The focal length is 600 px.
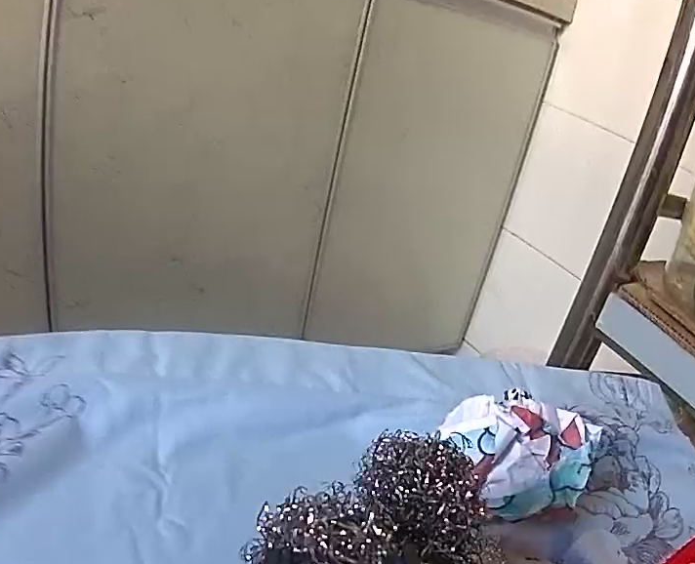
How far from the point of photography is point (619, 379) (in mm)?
356

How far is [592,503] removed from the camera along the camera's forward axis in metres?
0.27

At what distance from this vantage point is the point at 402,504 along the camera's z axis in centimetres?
14.7

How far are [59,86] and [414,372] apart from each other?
53.1cm

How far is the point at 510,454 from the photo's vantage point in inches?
9.17

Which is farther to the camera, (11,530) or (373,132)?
(373,132)

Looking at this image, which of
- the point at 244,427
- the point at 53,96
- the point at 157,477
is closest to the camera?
the point at 157,477

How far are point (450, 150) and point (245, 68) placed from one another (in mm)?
367

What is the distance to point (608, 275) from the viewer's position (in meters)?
0.46

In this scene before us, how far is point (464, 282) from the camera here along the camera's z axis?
1102 millimetres

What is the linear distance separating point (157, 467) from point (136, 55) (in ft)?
1.80

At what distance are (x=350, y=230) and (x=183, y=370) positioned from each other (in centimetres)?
65.4

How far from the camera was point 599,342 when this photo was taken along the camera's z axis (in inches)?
19.14

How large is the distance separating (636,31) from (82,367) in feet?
2.94

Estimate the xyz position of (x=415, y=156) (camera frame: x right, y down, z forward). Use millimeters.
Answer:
(102, -194, 905)

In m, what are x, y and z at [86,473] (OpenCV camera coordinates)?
(-0.107, 0.074, 0.219)

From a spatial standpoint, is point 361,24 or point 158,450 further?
point 361,24

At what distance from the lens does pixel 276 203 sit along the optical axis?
2.704 feet

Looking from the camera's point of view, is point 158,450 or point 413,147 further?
point 413,147

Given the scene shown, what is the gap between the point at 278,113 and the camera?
76.0 centimetres

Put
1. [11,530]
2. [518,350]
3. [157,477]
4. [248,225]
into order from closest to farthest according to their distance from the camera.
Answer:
[11,530], [157,477], [248,225], [518,350]

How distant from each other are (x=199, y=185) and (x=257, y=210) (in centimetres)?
9.5

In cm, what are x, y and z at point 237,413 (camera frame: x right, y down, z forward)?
(-5.0, 5.8, 26.3)
